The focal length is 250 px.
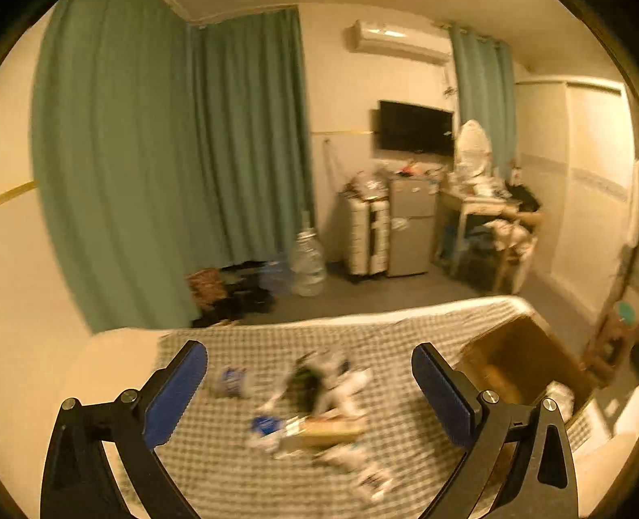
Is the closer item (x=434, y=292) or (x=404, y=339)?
(x=404, y=339)

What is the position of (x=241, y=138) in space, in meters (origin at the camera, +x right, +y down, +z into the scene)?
(-0.625, -1.003, 1.808)

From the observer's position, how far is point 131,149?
861mm

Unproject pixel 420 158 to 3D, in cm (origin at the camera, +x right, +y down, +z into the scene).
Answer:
(88.0, -88.2, 191.2)

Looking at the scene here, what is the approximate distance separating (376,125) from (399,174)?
48.1 cm

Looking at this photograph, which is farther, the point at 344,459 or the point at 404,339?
the point at 404,339

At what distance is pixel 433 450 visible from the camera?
32.1cm

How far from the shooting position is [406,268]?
1.94 m

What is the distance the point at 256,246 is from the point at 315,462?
2012 millimetres

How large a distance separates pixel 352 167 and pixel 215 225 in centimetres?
126.5

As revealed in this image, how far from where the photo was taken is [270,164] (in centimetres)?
192.6

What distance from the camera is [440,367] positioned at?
3.29 inches

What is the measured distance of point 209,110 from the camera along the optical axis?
1.64 m

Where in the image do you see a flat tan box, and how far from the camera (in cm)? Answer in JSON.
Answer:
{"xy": [327, 433], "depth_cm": 33.0}

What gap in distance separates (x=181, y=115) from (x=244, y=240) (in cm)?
124.3

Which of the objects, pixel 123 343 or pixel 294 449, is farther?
pixel 123 343

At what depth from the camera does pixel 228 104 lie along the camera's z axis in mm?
1663

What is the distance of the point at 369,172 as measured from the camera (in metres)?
1.96
